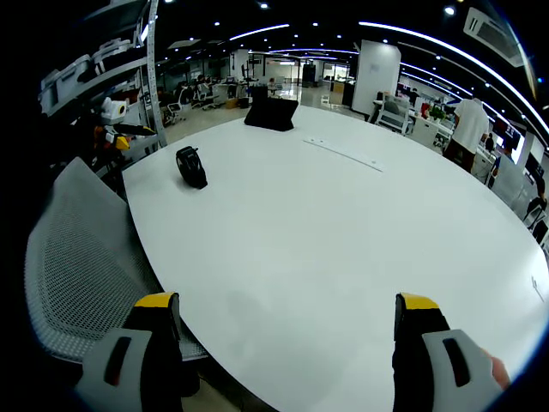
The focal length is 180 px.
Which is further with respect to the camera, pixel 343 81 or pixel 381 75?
pixel 343 81

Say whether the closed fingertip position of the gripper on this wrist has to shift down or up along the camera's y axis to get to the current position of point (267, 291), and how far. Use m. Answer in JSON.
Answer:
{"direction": "down", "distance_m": 0.049}

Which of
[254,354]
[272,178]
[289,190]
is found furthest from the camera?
[272,178]

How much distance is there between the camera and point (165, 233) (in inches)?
11.73

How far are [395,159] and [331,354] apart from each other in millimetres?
643

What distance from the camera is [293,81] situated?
17.242 feet

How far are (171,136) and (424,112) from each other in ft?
15.644

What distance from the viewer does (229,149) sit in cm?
55.6

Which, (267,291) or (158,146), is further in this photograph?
(158,146)

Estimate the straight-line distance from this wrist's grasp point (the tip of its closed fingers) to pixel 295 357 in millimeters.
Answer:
120

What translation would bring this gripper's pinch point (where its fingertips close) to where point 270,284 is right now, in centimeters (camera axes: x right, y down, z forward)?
(-1.9, 4.1, 11.4)

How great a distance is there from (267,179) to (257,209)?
102 mm

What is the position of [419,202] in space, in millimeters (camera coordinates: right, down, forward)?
(365, -23, 380)

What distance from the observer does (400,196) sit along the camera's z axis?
391mm

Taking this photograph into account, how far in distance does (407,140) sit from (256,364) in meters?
1.096

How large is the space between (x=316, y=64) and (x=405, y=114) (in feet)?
15.623

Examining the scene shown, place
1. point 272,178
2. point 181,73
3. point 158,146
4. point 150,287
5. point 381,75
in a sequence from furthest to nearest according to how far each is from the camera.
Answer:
point 181,73 > point 381,75 > point 158,146 > point 272,178 > point 150,287

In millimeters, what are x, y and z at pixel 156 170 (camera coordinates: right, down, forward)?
(-407, -131, 482)

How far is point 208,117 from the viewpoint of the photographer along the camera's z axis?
3.800 meters

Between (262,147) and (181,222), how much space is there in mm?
359

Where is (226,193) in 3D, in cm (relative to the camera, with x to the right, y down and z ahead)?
(-12.2, -3.8, 38.6)

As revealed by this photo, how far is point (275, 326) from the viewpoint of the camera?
0.196 m

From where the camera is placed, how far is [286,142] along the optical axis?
0.591m

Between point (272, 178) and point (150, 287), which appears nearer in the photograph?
point (150, 287)

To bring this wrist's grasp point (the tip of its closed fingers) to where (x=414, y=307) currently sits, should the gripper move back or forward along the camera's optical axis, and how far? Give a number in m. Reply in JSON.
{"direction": "back", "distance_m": 0.052}

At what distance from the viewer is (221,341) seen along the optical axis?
176 millimetres

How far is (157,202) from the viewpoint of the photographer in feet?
1.203
